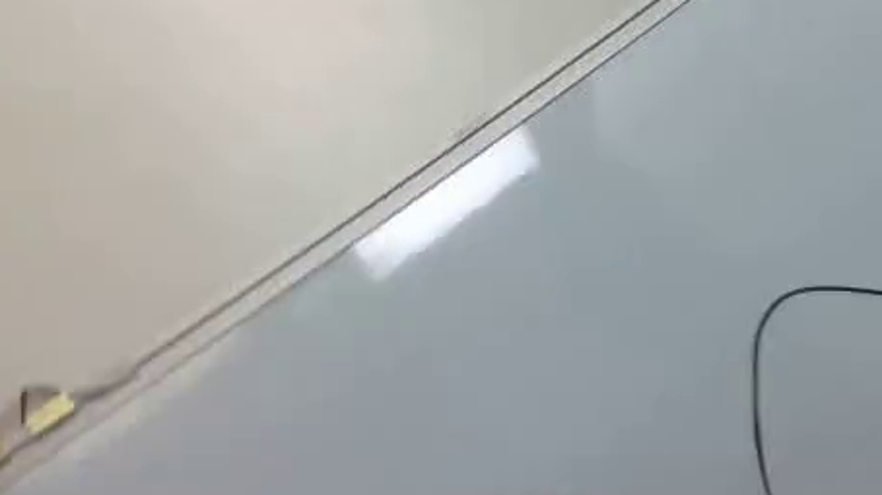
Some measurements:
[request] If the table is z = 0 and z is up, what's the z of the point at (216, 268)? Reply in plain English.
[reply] It's 0.0 cm up.
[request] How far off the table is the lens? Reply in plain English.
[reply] The camera is at 41.4 cm.
